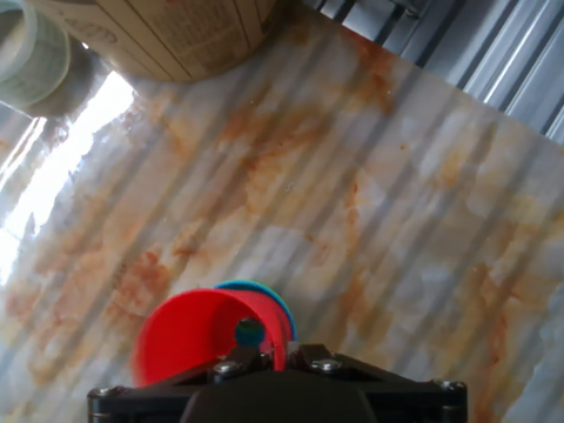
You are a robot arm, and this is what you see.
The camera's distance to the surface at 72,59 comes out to 0.457 meters.
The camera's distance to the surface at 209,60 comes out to 0.408 meters.
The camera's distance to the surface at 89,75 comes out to 0.456 meters.
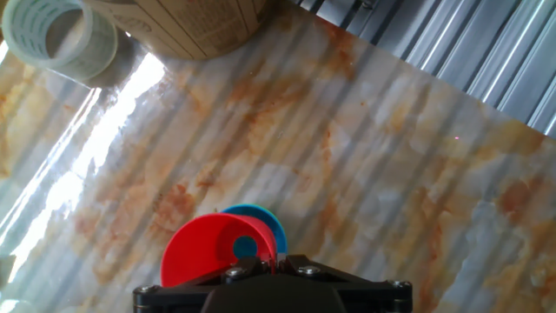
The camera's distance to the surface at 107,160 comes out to 0.455 meters.
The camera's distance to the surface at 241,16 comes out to 0.381 meters.
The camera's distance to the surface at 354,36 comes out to 0.455 meters.
